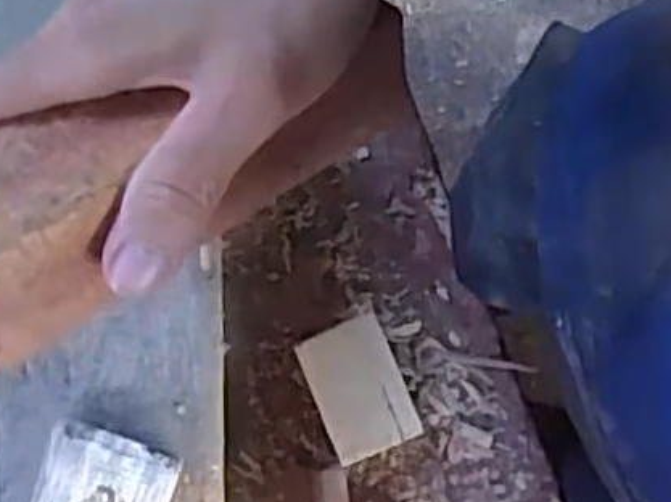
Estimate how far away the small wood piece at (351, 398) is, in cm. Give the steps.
Edge pixels: (332, 327), (385, 453)
True span ≈ 8.1 cm
Span in pixels = √((385 - 332)² + (453 - 327)²) = 137 px
Focal length ≈ 1000 px
Depth = focal length · true span / span in pixels = 1000 · 8.1 / 137 = 59.1 cm
